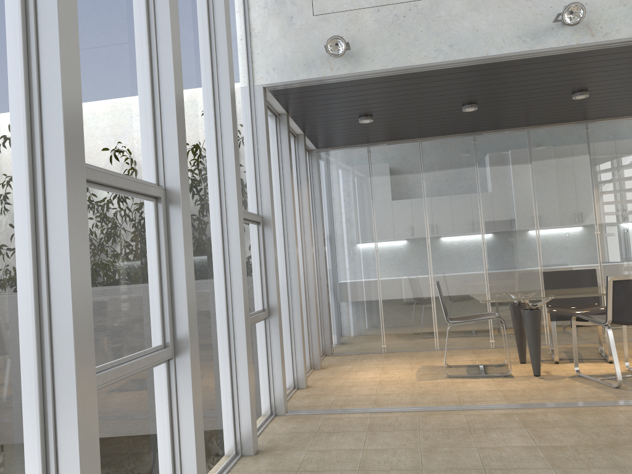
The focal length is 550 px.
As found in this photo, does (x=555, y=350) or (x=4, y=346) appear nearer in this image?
(x=4, y=346)

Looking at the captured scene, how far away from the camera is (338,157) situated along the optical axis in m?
7.20

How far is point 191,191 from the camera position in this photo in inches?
122

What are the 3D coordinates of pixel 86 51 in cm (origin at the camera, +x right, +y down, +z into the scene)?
(-90, -73, 215)

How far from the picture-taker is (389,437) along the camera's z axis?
3660 mm

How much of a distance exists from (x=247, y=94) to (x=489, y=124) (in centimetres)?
329

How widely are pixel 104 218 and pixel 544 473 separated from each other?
2538 millimetres

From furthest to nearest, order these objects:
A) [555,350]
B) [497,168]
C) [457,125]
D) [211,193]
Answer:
[497,168], [457,125], [555,350], [211,193]

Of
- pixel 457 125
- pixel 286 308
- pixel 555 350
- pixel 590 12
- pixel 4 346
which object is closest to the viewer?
pixel 4 346

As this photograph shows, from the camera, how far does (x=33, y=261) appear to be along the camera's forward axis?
5.71 feet

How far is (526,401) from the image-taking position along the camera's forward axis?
429 cm

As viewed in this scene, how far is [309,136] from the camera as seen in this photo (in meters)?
6.45

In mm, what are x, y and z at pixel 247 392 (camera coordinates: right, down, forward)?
(-441, 999, 3508)

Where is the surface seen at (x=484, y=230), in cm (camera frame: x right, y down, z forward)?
(211, -8, 683)

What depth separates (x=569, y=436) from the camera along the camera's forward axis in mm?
3421

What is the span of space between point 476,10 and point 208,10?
2078 mm

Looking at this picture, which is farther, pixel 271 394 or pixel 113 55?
pixel 271 394

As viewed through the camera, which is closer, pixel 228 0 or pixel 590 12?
pixel 228 0

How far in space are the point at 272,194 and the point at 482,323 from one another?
11.8 feet

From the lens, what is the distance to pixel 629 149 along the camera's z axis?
21.7ft

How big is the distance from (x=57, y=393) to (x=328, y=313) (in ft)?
18.0

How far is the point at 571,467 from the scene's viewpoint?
9.65ft

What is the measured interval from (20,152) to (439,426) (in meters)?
3.18
